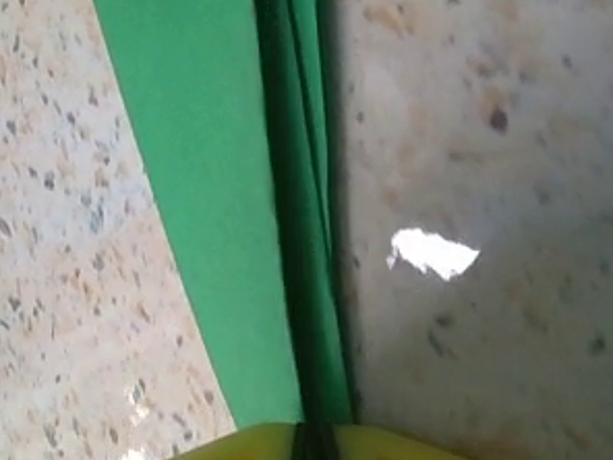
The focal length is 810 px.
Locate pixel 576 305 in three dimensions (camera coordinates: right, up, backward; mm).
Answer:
(24, -7, -74)

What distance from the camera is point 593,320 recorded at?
73 millimetres

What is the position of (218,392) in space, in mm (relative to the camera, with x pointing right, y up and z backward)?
(-12, -22, -114)

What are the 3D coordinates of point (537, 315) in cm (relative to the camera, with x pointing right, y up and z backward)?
(2.2, -0.8, -7.7)

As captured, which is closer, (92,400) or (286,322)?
(286,322)

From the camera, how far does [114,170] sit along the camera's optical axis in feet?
0.382

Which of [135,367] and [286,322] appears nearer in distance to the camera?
[286,322]

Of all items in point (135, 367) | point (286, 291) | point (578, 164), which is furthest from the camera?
point (135, 367)

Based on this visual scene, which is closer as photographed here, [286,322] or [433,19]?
[433,19]

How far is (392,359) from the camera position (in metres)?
0.090

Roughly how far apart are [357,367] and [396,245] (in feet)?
0.055

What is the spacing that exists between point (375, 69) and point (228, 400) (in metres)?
0.051

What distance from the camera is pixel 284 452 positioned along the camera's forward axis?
0.270 ft

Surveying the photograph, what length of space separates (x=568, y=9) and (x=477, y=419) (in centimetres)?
4.2

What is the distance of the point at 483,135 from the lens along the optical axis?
2.98 inches

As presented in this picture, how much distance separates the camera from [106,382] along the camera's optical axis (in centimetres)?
13.3

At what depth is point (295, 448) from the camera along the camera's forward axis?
0.281 ft

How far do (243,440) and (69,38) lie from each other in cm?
6.4

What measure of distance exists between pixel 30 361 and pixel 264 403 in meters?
0.064

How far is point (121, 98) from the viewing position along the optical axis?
0.111 m

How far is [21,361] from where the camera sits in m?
0.151

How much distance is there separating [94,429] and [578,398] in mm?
90

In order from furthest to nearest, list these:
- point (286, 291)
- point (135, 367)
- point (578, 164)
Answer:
point (135, 367)
point (286, 291)
point (578, 164)
